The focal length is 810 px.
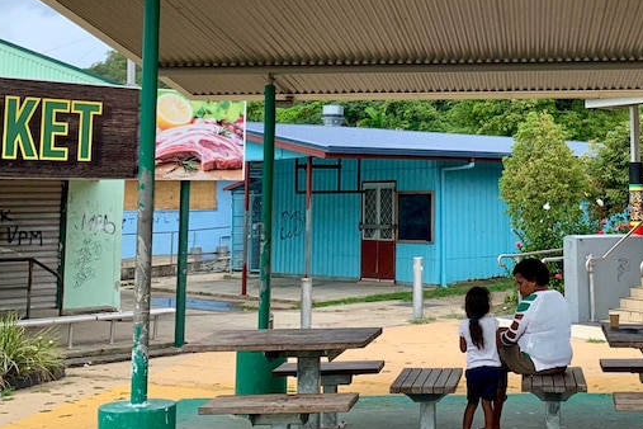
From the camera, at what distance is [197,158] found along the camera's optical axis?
14.8 metres

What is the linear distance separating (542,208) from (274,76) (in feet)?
29.8

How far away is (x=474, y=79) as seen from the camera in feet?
26.8

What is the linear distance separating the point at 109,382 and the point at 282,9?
532 centimetres

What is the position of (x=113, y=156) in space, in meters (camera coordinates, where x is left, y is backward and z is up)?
(2.98, -11.83, 0.83)

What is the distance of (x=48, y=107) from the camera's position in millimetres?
11353

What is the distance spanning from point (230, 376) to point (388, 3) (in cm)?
544

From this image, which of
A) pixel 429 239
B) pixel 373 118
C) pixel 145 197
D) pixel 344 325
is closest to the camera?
pixel 145 197

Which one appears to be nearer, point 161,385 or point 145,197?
point 145,197

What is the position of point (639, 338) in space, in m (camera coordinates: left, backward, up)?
(-2.40, -6.03, -0.93)

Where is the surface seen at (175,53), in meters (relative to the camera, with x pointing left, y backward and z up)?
(1.35, -7.56, 1.49)

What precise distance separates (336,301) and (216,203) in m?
13.1

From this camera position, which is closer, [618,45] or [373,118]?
[618,45]

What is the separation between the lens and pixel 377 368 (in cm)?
673

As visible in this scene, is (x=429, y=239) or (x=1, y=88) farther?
(x=429, y=239)

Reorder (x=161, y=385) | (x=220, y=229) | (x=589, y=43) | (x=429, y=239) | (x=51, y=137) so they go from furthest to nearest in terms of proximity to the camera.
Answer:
(x=220, y=229) → (x=429, y=239) → (x=51, y=137) → (x=161, y=385) → (x=589, y=43)

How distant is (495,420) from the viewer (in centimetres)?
620

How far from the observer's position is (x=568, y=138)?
3333cm

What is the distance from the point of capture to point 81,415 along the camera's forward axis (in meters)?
7.88

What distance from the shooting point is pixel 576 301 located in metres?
13.3

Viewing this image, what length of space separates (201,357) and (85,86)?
162 inches

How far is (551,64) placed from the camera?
298 inches

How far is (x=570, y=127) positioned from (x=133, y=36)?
31.1m
